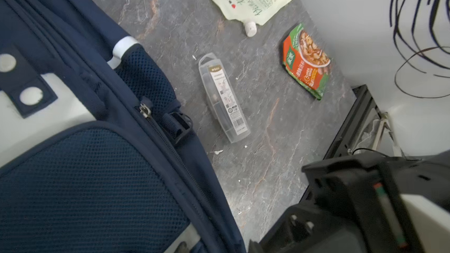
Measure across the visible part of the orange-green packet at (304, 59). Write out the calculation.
Physical size ≈ 13.5 cm
Endpoints: (286, 37), (325, 86)
Apparent size = sqrt((325 - 286)^2 + (86 - 37)^2) = 63 px
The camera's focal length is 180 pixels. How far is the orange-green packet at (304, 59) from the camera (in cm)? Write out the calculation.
Depth = focal length * physical size / apparent size = 180 * 13.5 / 63 = 38.6 cm
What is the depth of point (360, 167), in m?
0.094
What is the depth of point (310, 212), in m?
0.117
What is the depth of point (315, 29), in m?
0.441
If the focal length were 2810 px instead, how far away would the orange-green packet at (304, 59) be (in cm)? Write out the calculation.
Depth = focal length * physical size / apparent size = 2810 * 13.5 / 63 = 602.1 cm
